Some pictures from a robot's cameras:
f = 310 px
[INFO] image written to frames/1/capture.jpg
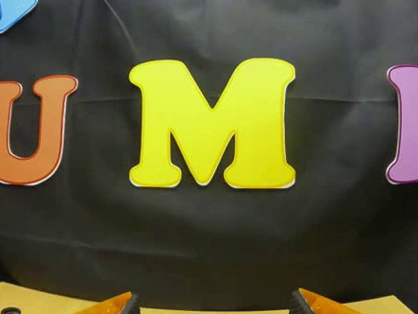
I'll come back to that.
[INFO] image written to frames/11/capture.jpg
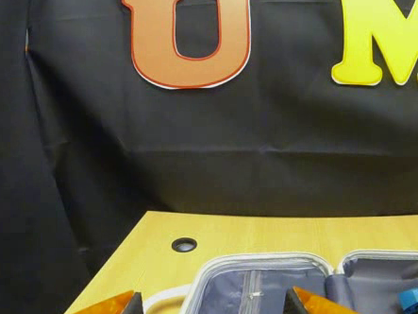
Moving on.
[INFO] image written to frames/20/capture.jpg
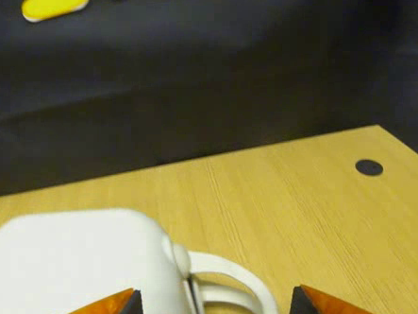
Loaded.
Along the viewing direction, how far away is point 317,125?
About 58.7cm
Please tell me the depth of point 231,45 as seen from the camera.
About 45.3cm
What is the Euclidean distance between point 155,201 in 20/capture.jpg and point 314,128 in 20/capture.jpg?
About 35.5cm
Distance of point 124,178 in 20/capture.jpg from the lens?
About 54.4cm
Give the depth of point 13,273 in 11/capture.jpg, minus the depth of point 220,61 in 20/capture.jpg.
10.8cm
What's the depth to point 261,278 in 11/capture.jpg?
About 39.9cm
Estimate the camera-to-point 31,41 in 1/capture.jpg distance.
About 58.4cm
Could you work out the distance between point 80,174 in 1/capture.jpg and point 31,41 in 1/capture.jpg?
About 39.1cm
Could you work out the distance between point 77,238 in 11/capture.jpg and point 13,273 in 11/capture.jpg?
About 21.8cm
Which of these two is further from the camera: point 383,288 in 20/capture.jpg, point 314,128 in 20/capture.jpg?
Point 314,128 in 20/capture.jpg
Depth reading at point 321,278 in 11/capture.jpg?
About 38.3cm
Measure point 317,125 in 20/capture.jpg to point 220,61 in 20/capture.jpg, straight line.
About 25.8cm
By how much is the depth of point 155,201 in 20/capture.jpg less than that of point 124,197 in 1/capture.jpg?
9.9cm
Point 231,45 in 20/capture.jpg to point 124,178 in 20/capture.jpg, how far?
About 32.9cm
